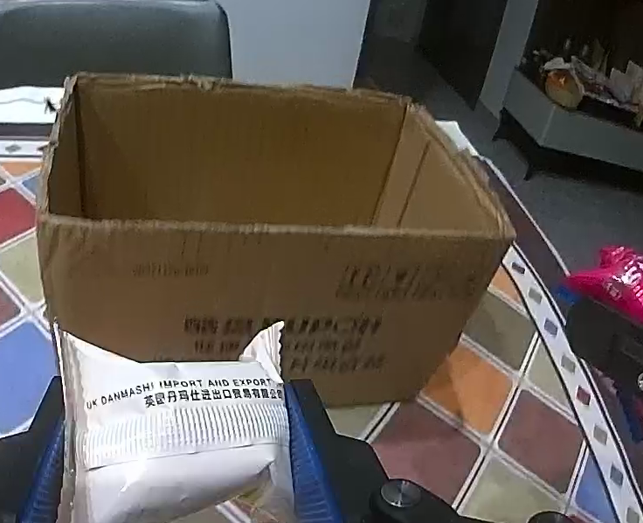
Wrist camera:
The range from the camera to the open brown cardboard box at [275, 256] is 23.1 cm.
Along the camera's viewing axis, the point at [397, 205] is 38.9 cm out.
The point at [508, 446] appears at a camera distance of 35.2 cm.
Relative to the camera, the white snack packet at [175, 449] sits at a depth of 9.0 cm.
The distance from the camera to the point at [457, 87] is 300.7 cm.
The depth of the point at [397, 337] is 29.6 cm.
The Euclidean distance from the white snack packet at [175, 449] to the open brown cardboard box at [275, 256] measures 14.6 cm.
